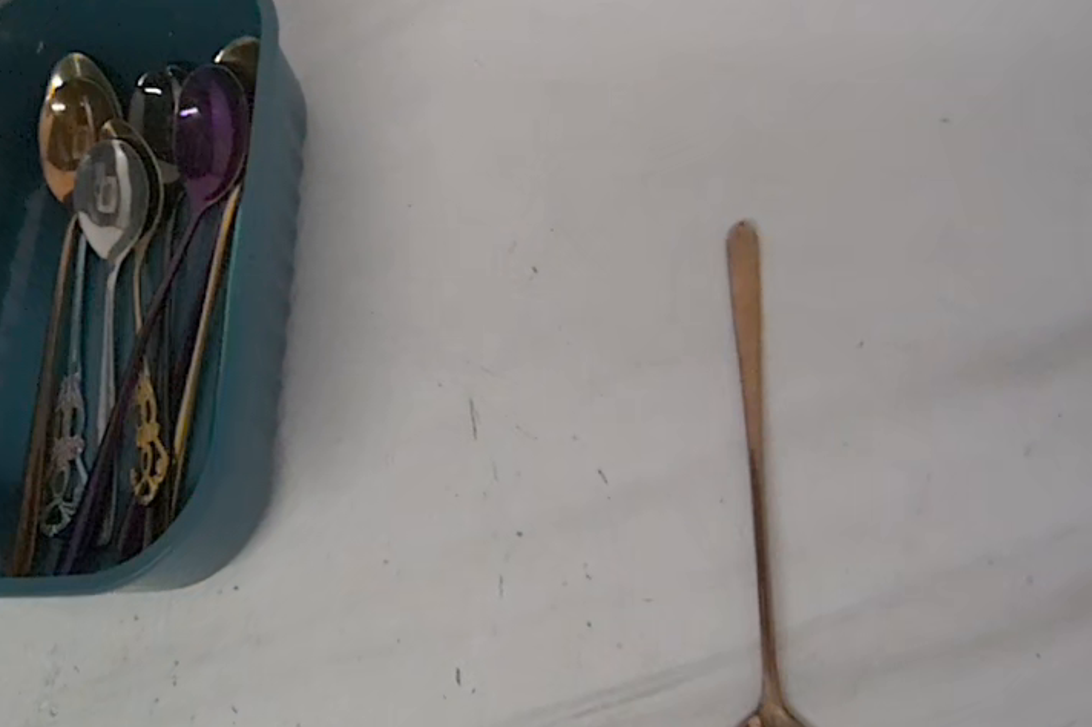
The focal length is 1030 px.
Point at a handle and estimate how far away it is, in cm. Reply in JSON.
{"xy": [744, 232], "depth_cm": 37.9}
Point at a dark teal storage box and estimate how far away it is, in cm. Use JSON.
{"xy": [161, 9], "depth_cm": 44.8}
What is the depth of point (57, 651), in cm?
40.1
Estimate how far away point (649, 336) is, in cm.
37.6
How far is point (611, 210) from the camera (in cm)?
39.9
